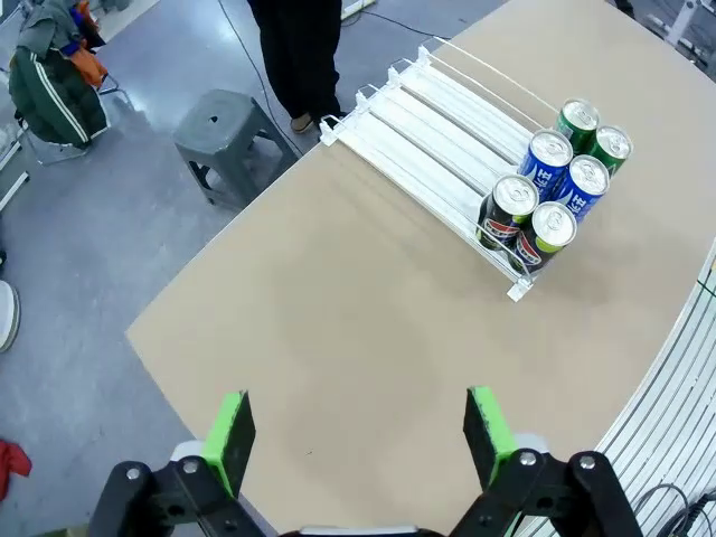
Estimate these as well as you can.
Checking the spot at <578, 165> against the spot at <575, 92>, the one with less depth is the spot at <578, 165>.
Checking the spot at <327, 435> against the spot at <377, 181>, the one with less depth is the spot at <327, 435>.
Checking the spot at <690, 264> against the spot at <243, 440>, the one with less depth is the spot at <243, 440>.
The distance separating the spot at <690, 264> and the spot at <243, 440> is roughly 66.9 cm.
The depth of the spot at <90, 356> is 147.1 cm.
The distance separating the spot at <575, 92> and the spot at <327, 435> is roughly 68.2 cm.
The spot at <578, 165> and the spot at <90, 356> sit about 186.2 cm from each other.
